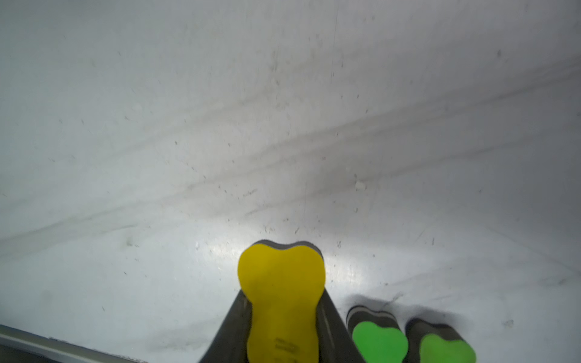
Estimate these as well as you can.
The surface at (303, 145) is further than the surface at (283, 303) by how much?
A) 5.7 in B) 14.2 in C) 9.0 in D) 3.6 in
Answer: D) 3.6 in
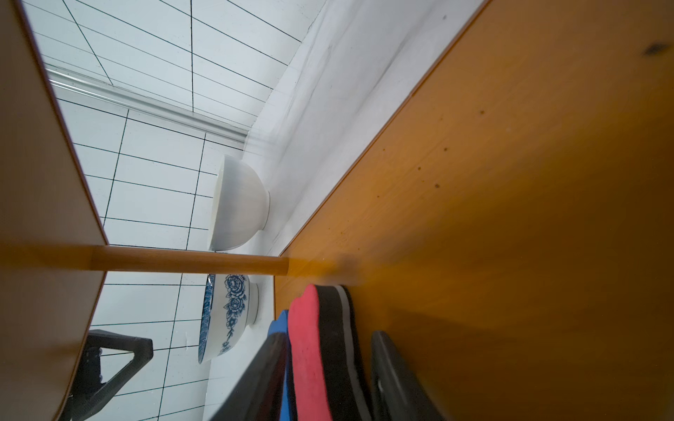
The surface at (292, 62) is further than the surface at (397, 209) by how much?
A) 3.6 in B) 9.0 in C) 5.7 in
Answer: B) 9.0 in
